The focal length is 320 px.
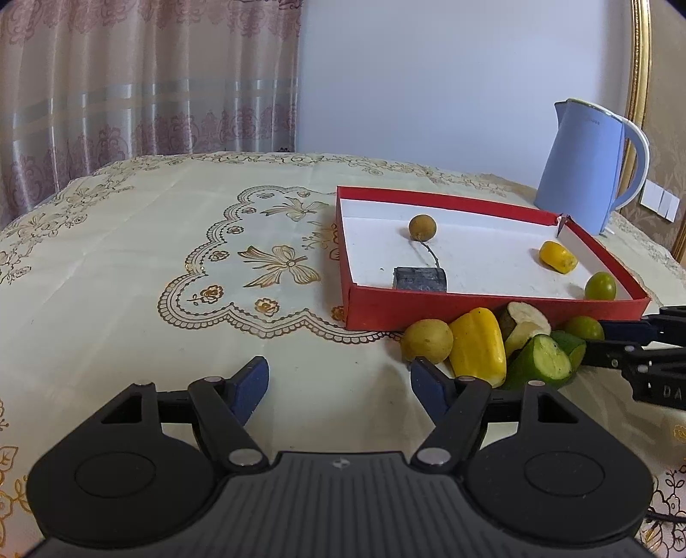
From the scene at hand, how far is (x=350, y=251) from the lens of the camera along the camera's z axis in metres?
0.28

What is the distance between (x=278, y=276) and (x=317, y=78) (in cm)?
119.1

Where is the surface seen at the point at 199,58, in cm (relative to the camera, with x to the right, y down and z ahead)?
(-42.0, -67.1, 70.7)

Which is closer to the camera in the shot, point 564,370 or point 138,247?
point 564,370

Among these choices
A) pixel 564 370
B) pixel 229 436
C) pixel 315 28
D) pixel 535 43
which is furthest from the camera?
pixel 315 28

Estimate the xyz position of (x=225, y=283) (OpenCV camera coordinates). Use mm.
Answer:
(-87, -1, 231)

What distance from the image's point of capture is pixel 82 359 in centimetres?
15.0

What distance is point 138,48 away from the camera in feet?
1.75

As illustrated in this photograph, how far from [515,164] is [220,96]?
1090mm

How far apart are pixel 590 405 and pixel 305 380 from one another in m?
0.19

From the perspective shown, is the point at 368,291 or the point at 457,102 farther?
the point at 457,102

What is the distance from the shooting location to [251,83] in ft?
3.23

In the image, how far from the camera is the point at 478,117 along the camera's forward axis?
1003 mm

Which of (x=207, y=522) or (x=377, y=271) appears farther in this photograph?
(x=377, y=271)

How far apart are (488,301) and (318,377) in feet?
0.37

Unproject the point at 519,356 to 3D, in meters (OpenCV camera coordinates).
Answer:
(0.101, 0.040, 0.159)

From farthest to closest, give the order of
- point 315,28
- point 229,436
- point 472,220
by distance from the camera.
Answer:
1. point 315,28
2. point 472,220
3. point 229,436

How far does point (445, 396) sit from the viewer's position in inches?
3.91

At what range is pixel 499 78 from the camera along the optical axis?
2.870 feet

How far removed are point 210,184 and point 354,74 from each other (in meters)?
0.96

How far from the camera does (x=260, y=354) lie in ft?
0.58

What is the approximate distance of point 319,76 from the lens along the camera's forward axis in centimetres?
109.5

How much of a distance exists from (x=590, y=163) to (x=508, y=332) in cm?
45.4
